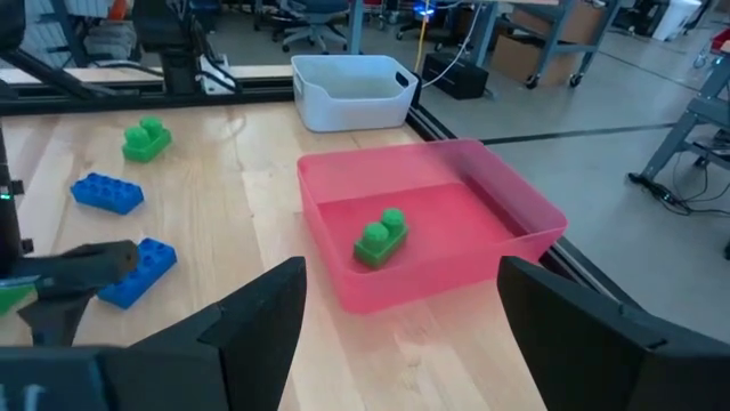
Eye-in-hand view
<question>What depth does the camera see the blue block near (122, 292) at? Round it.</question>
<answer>approx. 30 cm</answer>
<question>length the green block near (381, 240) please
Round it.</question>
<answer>approx. 6 cm</answer>
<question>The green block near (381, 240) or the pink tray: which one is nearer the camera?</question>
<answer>the green block</answer>
